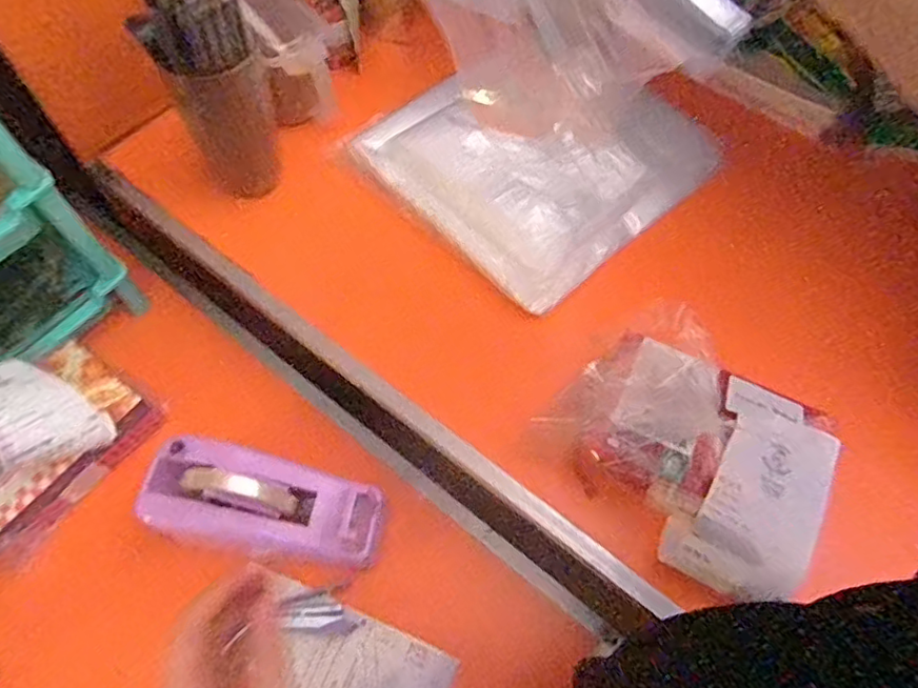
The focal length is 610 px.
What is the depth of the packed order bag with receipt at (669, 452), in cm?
47.0
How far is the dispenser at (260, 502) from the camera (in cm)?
52.1
